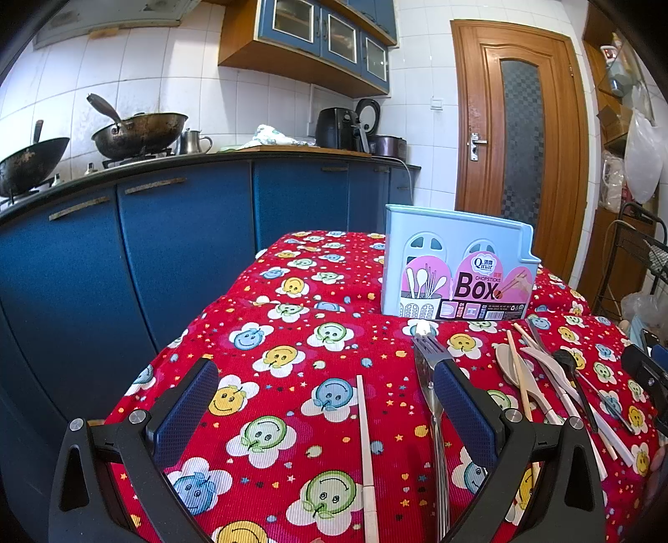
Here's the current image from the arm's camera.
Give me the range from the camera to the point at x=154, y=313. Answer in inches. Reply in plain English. The point at x=154, y=313 lies at roughly 21.5 inches from the camera.
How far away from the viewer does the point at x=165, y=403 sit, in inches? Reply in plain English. The point at x=165, y=403 sits 2.7 inches from the camera.
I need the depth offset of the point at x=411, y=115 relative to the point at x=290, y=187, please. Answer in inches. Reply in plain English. Depth-wise, the point at x=411, y=115 exceeds the point at x=290, y=187 by 23.4 inches.
